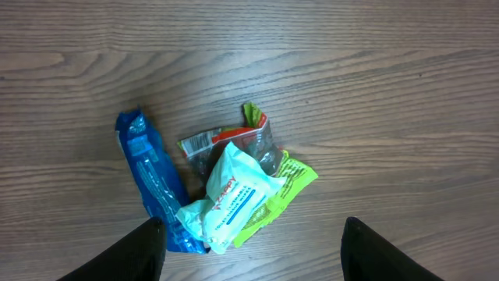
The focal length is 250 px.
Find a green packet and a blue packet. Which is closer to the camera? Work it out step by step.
Green packet: pixel (300, 175), depth ≈ 32.9 cm
Blue packet: pixel (165, 196), depth ≈ 28.6 cm
Depths: 28.6 < 32.9
Closer to the camera: blue packet
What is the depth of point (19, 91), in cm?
27.5
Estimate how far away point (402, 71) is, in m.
0.35
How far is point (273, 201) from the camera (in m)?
0.32
